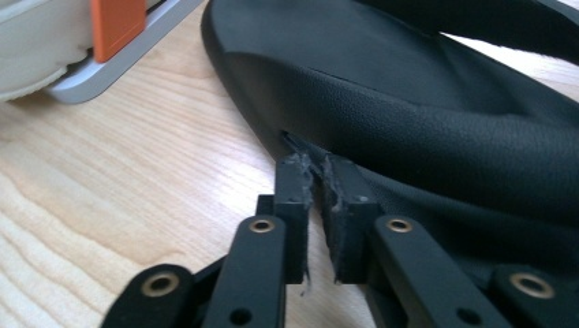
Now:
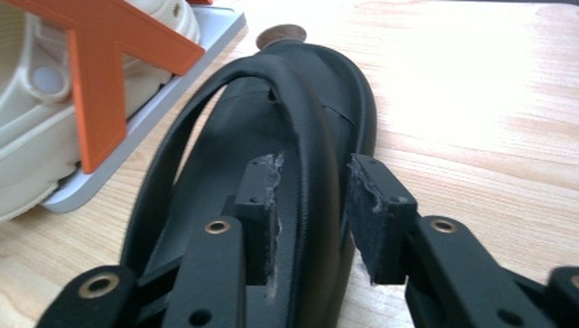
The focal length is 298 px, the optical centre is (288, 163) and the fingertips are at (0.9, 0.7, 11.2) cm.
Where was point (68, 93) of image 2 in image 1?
out of view
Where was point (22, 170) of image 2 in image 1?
[26, 41]
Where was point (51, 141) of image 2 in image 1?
[60, 14]
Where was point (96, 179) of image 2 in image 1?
[109, 71]
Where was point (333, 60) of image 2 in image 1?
out of view
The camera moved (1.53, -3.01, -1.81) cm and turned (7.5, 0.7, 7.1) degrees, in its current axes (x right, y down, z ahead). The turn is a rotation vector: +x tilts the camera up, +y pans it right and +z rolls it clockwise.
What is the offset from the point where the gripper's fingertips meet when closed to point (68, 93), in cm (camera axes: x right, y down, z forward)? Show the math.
In image 1: out of view, so can't triangulate
Depth by eye ≈ 18.8 cm
Right of the camera = (x - centre x) × depth / focal length = (68 - 288) × 18.8 / 298 = -13.9 cm
Down from the camera = (y - centre y) × depth / focal length = (93 - 163) × 18.8 / 298 = -4.4 cm
Offset = (right, down, depth) - fingertips = (-13.9, -4.4, 18.8) - (0.9, 0.7, 11.2) = (-14.8, -5.1, 7.6) cm
Is that point where the fingertips would close? no
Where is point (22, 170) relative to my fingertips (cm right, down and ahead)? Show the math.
In image 1: (26, 41)
Lens distortion: small
Without the rotation = (26, 41) rotated by (-7.5, -0.7, -7.1) degrees = (19, 115)
Parallax in y = 115 - 170 = -55 px
Pixels from centre = 115 - 163 = -48 px
Depth = (focal length × move down - pixels from centre × move ahead) / parallax = (298 × (-3.01) - (-48) × (-1.81)) / (-55) = (-896.98 - 86.88) / (-55) = -983.86 / (-55) = 17.9 cm
Right of the camera ≈ -16.2 cm
Down from the camera ≈ 0.4 cm
Offset = (right, down, depth) - fingertips = (-16.2, 0.4, 17.9) - (0.9, 0.7, 11.2) = (-17.1, -0.3, 6.7) cm
Is that point where the fingertips would close? no
